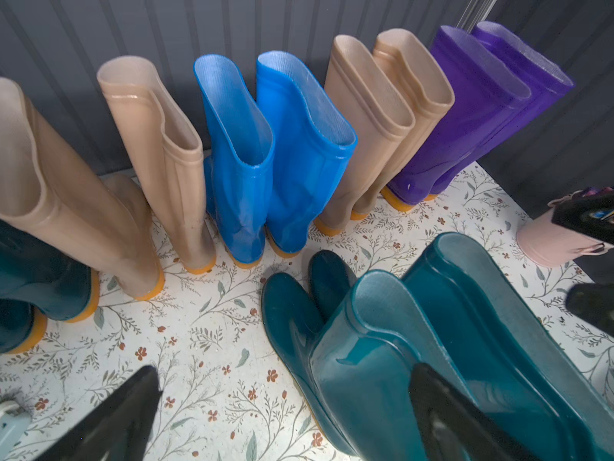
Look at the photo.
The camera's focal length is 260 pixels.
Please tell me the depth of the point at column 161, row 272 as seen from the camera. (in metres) 0.399 metres
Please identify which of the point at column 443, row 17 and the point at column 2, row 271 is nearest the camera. the point at column 2, row 271
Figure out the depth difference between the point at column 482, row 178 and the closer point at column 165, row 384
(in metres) 0.325 metres
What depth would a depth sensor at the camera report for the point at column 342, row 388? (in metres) 0.237 metres
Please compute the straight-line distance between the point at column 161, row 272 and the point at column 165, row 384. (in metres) 0.154 metres
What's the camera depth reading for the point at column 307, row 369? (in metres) 0.335 metres
